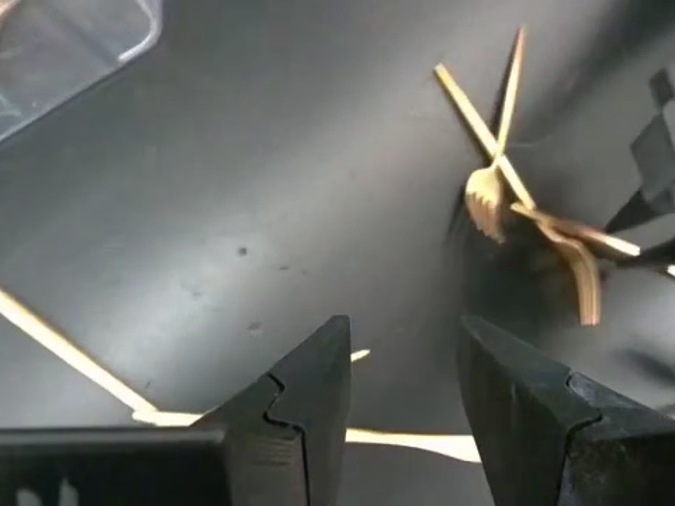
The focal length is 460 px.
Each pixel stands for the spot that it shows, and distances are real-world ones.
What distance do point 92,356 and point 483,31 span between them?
1.191ft

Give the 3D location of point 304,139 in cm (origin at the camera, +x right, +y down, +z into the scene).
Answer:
(-2.1, -7.4, 30.0)

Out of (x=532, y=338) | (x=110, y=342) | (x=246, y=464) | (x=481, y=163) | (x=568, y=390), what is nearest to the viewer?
(x=246, y=464)

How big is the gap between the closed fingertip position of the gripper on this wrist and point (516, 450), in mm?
40

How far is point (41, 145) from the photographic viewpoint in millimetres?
259

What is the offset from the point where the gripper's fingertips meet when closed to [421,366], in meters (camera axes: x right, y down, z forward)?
(0.035, 0.049, 0.165)

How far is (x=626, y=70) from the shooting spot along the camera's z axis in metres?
0.399

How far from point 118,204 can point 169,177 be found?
3.1 cm

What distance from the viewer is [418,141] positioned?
0.321 meters

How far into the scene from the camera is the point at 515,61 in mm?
363

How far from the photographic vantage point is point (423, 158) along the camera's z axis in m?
0.318

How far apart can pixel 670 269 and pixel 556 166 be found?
4.83 inches

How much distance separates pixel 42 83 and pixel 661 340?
443 millimetres

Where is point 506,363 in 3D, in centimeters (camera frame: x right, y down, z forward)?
(3.0, 1.9, 7.7)

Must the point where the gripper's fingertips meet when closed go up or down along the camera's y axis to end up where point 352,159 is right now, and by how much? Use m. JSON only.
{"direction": "up", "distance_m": 0.082}

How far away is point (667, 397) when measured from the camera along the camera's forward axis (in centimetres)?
31.0

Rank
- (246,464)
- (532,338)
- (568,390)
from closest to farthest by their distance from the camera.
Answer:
1. (246,464)
2. (568,390)
3. (532,338)

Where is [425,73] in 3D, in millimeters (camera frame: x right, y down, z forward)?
(67, -135, 340)

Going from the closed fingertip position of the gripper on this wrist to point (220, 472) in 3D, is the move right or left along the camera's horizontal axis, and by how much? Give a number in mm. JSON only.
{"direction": "left", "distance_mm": 26}

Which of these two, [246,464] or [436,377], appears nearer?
[246,464]

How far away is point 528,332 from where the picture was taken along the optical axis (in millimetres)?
298

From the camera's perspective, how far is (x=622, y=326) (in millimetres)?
318

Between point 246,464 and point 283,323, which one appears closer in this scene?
point 246,464

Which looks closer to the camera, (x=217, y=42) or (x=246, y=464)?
(x=246, y=464)

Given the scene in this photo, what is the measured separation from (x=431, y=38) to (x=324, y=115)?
119mm

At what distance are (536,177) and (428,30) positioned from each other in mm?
143

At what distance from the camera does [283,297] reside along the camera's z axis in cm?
26.6
